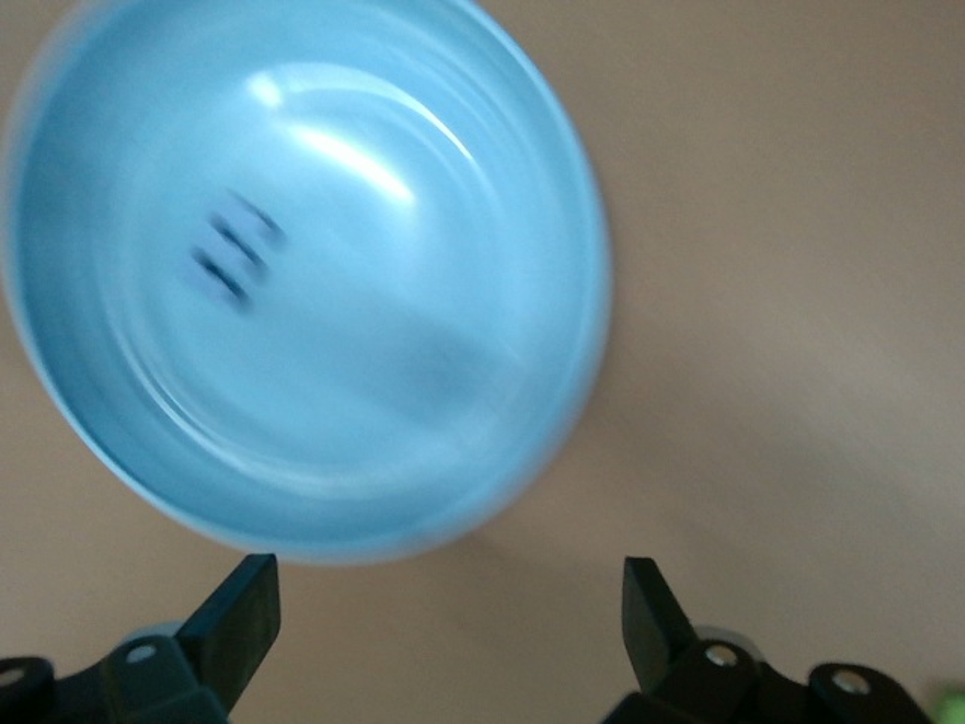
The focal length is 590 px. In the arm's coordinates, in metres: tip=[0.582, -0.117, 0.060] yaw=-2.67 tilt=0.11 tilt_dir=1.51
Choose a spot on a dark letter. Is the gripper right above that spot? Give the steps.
Dark letter: at (234, 251)
Going straight down, the gripper lands at: (465, 517)
Gap right in the picture ~ -0.080 m
Gap up in the picture ~ 0.096 m
Picture right, in the arm's axes = (cos(yaw), sin(yaw)) = (cos(-2.67), sin(-2.67)) = (-0.891, -0.454)
Picture up, in the arm's axes = (-sin(yaw), cos(yaw)) = (0.454, -0.891)
Move = gap right * picture right + gap up * picture up = -0.080 * (-0.891, -0.454) + 0.096 * (0.454, -0.891) = (0.115, -0.049) m
New position = tip + move = (0.582, -0.117) + (0.115, -0.049) = (0.697, -0.166) m
Distance to move = sqrt(0.115**2 + (-0.049)**2) = 0.125 m
Lined up (within 0.02 m)? 0.125 >= 0.02, so no
